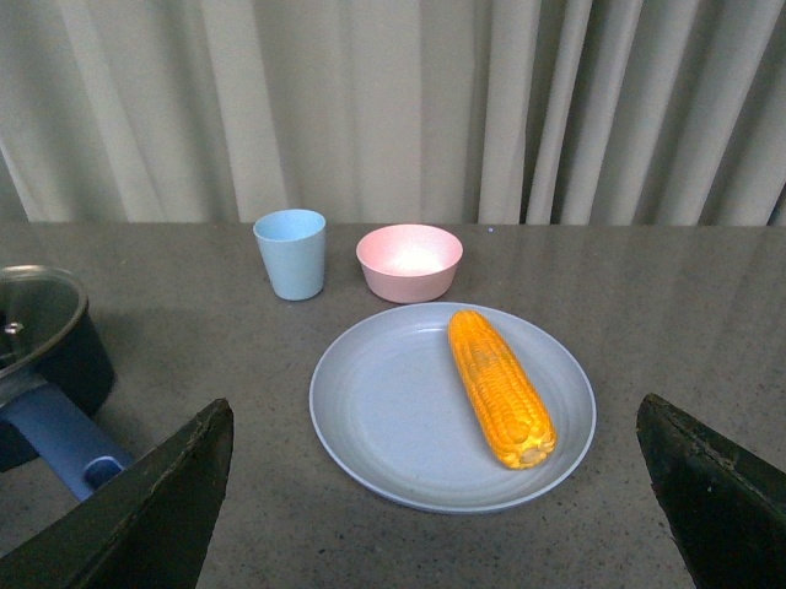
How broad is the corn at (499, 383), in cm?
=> Roughly 4.7 cm.
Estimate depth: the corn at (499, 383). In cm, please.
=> Estimated at 36.6 cm.
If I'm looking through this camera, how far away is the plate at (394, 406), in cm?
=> That's 40.8 cm.
